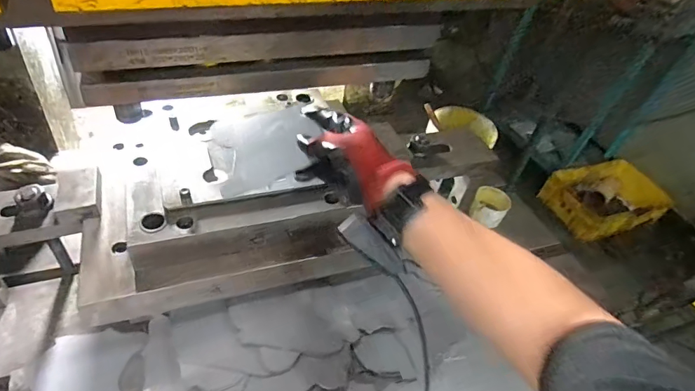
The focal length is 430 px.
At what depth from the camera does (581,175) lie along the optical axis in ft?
6.86

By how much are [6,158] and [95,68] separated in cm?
50.5

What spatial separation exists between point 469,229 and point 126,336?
0.48m

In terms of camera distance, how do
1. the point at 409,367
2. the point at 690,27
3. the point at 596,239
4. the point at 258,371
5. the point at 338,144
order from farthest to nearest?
the point at 596,239 > the point at 690,27 > the point at 409,367 > the point at 258,371 > the point at 338,144

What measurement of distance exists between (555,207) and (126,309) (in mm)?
2102

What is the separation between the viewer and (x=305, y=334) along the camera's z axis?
22.25 inches

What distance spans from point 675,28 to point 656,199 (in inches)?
40.51

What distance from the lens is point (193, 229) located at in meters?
0.49

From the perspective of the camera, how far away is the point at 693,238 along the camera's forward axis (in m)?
2.16

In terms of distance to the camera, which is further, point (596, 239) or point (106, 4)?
point (596, 239)

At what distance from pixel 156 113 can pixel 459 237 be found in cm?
48.4

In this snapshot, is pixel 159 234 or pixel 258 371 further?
pixel 258 371

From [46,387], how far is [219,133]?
1.284 feet

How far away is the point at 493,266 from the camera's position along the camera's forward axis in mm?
384

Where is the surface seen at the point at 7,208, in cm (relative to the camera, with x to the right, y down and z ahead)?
(-45.7, 1.8, 52.9)

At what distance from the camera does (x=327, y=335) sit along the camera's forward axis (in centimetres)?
57.3

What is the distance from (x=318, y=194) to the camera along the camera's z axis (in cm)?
54.5

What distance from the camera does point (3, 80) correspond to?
0.69 m

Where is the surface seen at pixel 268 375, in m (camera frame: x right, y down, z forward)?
(-0.099, 0.218, 0.524)

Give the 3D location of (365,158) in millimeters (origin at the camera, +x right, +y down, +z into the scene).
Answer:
(16, -39, 441)

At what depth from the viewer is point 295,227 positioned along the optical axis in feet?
1.79

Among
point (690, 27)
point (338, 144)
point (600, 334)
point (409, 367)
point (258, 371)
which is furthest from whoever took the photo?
point (690, 27)
